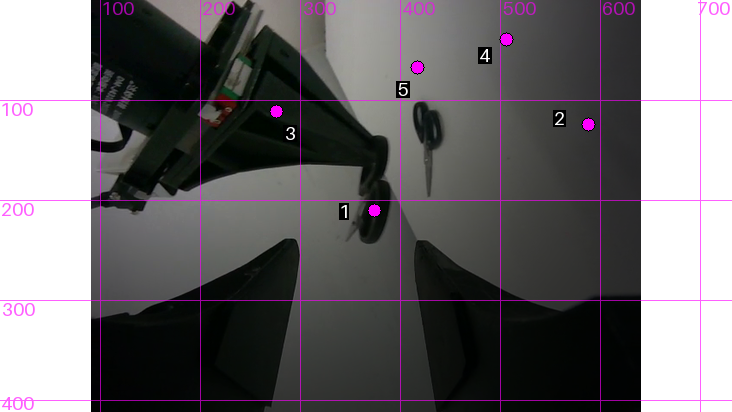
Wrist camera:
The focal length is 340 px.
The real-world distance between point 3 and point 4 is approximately 22.5 centimeters.
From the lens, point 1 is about 18.3 centimeters away.
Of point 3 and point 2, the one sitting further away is point 2.
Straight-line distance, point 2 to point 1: 17.7 centimeters.
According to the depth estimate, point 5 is 43.4 centimeters from the camera.
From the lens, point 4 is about 28.1 centimeters away.
